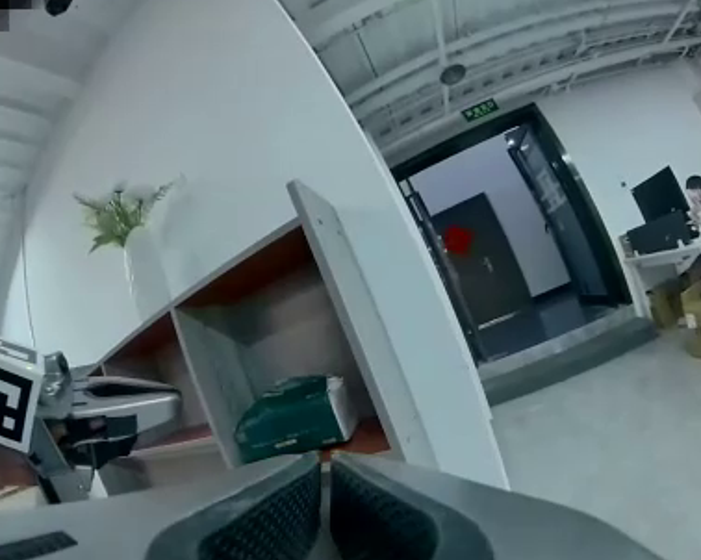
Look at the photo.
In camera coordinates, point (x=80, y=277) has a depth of 0.75 m.
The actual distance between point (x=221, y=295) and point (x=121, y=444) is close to 0.27 m.
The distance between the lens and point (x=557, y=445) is 1.40 m.
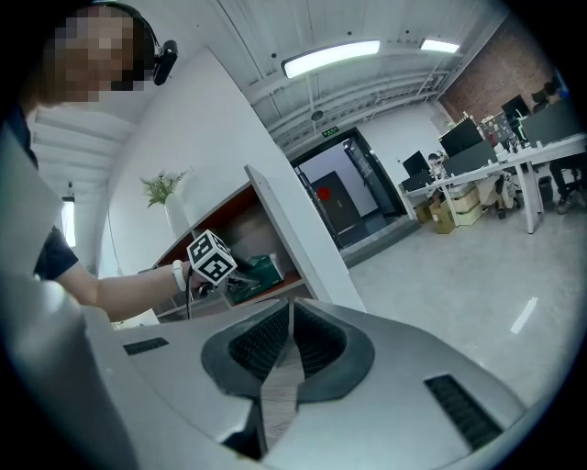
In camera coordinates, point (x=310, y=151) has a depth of 3.10 m.
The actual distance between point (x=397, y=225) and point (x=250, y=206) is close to 3.31 m.
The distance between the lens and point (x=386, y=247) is 2.49 m.
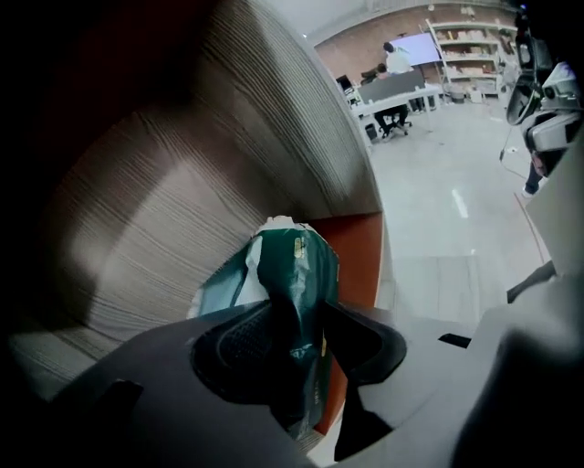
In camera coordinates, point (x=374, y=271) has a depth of 0.12 m.
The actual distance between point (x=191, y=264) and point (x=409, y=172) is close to 2.04 m.
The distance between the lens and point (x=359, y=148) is 0.11 m.
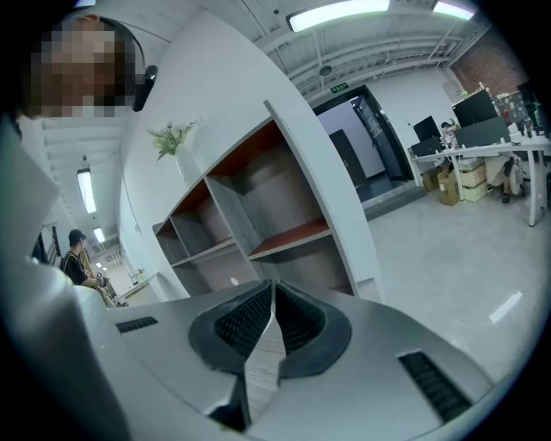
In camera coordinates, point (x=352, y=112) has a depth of 2.54 m.
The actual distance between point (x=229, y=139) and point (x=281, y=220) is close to 0.36 m.
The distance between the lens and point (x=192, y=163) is 0.42 m.
